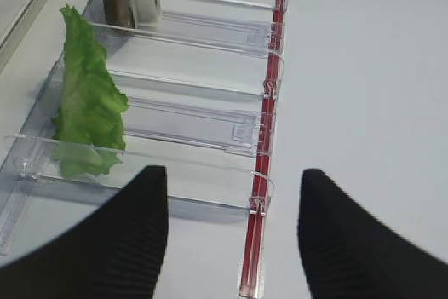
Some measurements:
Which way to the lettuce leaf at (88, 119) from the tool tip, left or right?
left

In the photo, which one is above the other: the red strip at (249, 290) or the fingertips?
the fingertips

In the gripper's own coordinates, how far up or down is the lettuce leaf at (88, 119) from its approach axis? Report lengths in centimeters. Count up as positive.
-4.1

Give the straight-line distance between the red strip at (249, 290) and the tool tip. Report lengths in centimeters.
17.3

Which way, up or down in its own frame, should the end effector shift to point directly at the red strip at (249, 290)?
down

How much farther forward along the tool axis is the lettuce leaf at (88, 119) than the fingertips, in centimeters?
14.3

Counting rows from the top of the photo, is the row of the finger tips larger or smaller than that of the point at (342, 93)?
larger

